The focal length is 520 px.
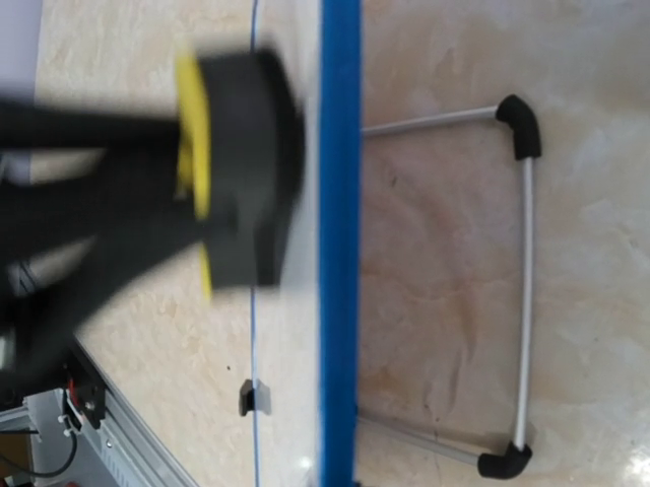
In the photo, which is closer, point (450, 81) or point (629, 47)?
point (629, 47)

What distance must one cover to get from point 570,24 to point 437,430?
18.7 centimetres

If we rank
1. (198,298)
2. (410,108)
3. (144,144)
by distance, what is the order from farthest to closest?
(198,298) → (410,108) → (144,144)

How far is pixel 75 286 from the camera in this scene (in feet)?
0.377

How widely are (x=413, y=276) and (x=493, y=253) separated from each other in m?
0.042

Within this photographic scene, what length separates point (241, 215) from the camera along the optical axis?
10.7 centimetres

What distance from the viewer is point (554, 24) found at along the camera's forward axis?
17.8 cm

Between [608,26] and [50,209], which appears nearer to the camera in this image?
[50,209]

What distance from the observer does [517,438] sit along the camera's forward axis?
8.15 inches

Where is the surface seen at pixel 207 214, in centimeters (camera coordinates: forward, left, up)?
(10.4, 2.3, 0.6)

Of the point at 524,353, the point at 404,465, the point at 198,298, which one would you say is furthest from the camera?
the point at 198,298

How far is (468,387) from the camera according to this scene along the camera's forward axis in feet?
0.731

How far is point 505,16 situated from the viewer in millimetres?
191

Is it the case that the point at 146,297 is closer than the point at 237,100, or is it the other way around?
the point at 237,100

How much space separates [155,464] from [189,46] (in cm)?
37.2

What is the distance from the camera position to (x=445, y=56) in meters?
0.212

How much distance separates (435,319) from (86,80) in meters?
0.422

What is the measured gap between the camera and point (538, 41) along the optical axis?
0.183 m

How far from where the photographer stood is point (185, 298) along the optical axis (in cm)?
38.0

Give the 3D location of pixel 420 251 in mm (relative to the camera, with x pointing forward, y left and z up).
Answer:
(233, -46, -3)

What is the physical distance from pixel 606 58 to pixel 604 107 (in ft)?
0.058

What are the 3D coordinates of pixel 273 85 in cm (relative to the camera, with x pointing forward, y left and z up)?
(9.3, 0.8, 2.9)

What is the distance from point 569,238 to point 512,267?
27 mm
